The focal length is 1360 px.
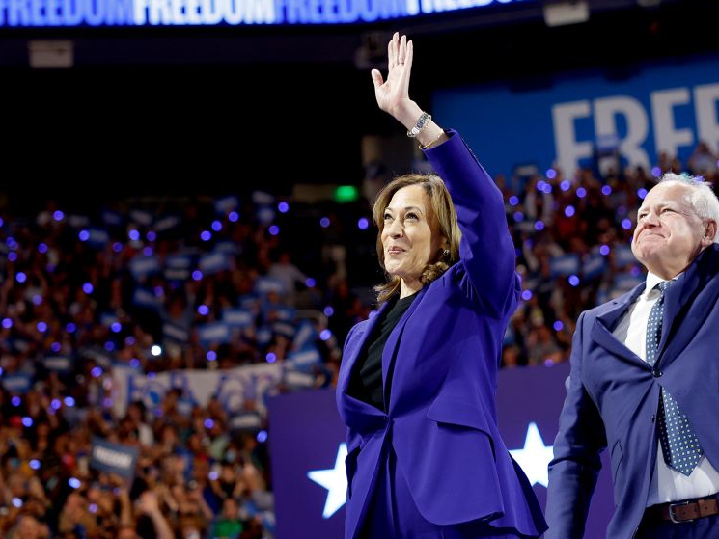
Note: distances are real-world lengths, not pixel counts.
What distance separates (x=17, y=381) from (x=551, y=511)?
8822 millimetres

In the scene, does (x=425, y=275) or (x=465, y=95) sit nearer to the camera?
(x=425, y=275)

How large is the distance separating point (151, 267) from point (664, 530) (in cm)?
1084

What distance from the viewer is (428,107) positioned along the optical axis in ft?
57.3

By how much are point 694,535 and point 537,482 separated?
9.78 ft

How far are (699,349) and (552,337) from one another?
326 inches

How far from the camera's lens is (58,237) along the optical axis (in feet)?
45.5

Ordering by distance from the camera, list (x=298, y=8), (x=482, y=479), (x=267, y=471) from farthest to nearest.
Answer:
1. (x=298, y=8)
2. (x=267, y=471)
3. (x=482, y=479)

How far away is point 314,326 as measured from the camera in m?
12.5

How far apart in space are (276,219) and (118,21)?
2.79 metres

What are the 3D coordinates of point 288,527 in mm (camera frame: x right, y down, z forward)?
(-292, 1058, 5554)

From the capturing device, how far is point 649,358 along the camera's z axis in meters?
2.70

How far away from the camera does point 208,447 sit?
383 inches

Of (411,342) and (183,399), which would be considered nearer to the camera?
(411,342)

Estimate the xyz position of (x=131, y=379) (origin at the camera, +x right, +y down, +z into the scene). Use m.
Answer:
(-1.88, 0.91, 11.18)

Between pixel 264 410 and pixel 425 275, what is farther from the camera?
pixel 264 410

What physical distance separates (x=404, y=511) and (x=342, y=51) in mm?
13148

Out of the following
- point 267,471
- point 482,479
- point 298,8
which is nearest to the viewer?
point 482,479

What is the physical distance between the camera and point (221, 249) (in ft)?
44.9

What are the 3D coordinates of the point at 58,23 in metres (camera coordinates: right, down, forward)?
(-3.13, -2.56, 14.03)

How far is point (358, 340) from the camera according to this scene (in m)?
2.69

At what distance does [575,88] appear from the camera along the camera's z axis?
16.8 meters

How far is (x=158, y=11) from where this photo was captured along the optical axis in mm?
14227
